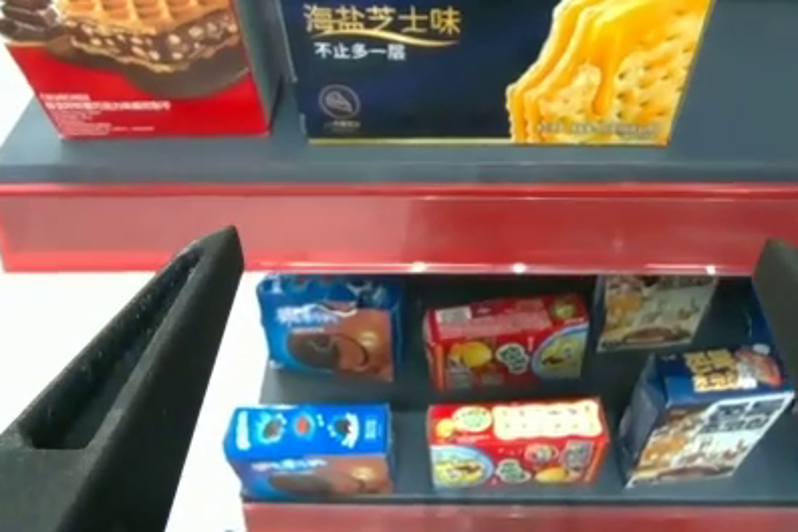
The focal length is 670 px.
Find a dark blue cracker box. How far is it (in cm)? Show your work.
Pixel: (309, 450)
Opposite edges: (226, 453), (389, 450)
Size in pixels = sqrt((389 - 226)^2 + (453 - 450)^2) = 163 px
Physical size: about 11.6 cm
Distance from the camera = focal length * physical size / size in pixels = 670 * 11.6 / 163 = 47.7 cm
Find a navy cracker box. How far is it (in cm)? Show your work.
Pixel: (496, 33)
Opposite edges: (287, 34), (702, 34)
Size in pixels = 702 - 287 = 415 px
Physical size: about 12.7 cm
Distance from the camera = focal length * physical size / size in pixels = 670 * 12.7 / 415 = 20.5 cm
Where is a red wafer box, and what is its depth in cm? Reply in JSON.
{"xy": [138, 35], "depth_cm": 21.3}
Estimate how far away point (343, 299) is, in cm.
50.8
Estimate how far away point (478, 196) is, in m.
0.227
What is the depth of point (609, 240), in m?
0.235
